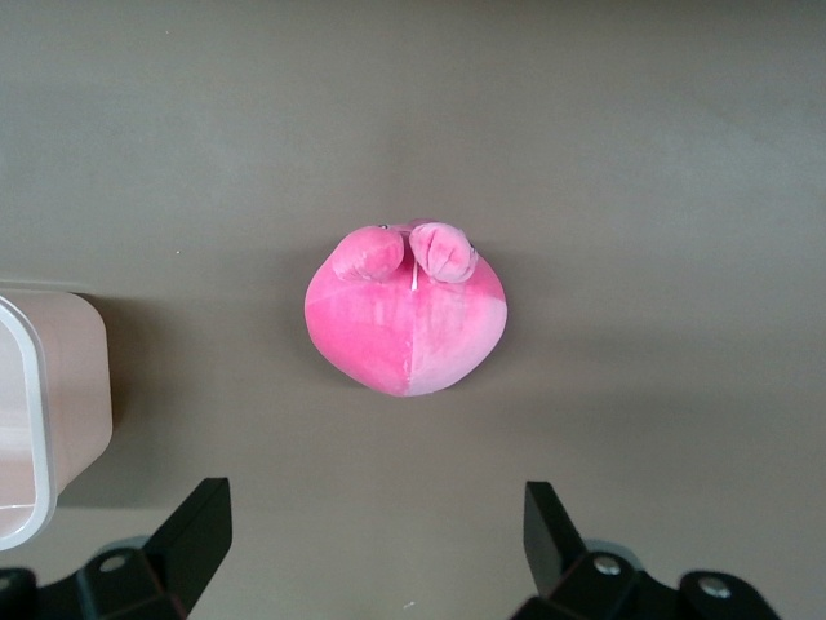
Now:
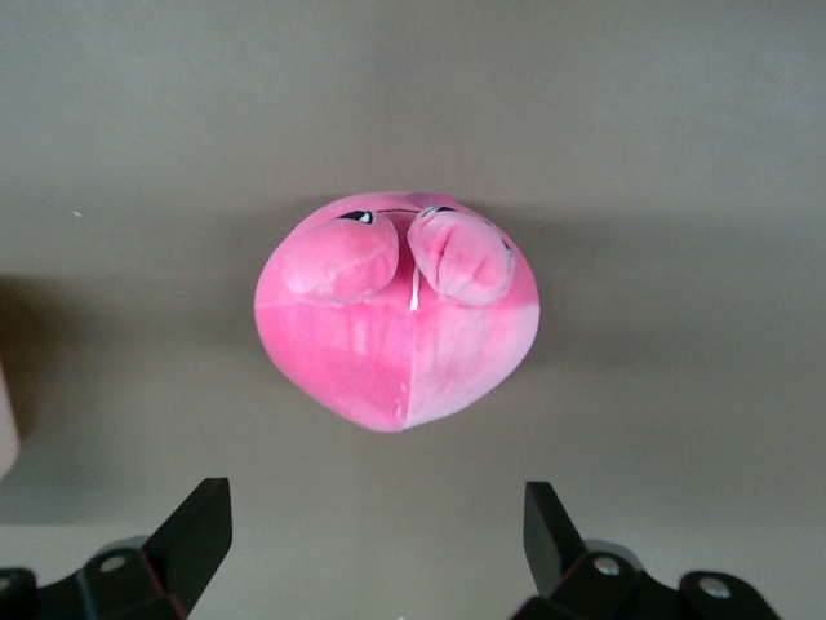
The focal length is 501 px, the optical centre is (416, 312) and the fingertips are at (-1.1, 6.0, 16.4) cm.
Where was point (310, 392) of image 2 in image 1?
[342, 363]
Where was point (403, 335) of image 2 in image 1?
[407, 307]
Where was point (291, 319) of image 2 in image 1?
[332, 304]
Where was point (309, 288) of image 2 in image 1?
[349, 265]
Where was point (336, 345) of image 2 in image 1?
[363, 319]
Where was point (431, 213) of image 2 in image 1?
[424, 224]
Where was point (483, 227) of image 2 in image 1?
[454, 230]
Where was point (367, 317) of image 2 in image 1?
[384, 297]
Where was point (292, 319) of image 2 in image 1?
[333, 304]
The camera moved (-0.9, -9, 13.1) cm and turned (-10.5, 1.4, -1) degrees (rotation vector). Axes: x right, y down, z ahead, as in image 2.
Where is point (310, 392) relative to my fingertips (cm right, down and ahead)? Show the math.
Same point in image 1: (342, 363)
Lens distortion: small
With the camera's turn undone = (342, 363) rotated by (10.5, -1.4, 1) degrees = (329, 270)
Disparity in y = 270 − 392 = -122 px
Pixels from centre = 270 − 312 = -42 px
Depth = (focal length × move down − pixels from centre × move ahead) ÷ disparity = (501 × (-9) − (-42) × 13.1) ÷ (-122) = (-4509 − (-550.2)) ÷ (-122) = -3958.8 ÷ (-122) = 32.4 cm
Right of the camera = (x − centre x) × depth ÷ focal length = (310 − 416) × 32.4 ÷ 501 = -6.9 cm
Down from the camera = (y − centre y) × depth ÷ focal length = (392 − 312) × 32.4 ÷ 501 = 5.2 cm
Offset = (right, down, depth) − fingertips = (-6.9, 5.2, 32.4) − (-1.1, 6.0, 16.4) = (-5.8, -0.8, 16.0) cm
Between the fingers? no
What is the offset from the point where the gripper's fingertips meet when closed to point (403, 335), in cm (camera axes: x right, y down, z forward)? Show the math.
Same point in image 1: (407, 307)
Lens distortion: small
With the camera's turn undone = (407, 307) rotated by (10.5, -1.4, 1) degrees = (395, 214)
Disparity in y = 214 − 335 = -121 px
Pixels from centre = 214 − 312 = -98 px
Depth = (focal length × move down − pixels from centre × move ahead) ÷ disparity = (501 × (-9) − (-98) × 13.1) ÷ (-121) = (-4509 − (-1283.8)) ÷ (-121) = -3225.2 ÷ (-121) = 26.7 cm
Right of the camera = (x − centre x) × depth ÷ focal length = (403 − 416) × 26.7 ÷ 501 = -0.7 cm
Down from the camera = (y − centre y) × depth ÷ focal length = (335 − 312) × 26.7 ÷ 501 = 1.2 cm
Offset = (right, down, depth) − fingertips = (-0.7, 1.2, 26.7) − (-1.1, 6.0, 16.4) = (0.4, -4.8, 10.3) cm
Between the fingers? no
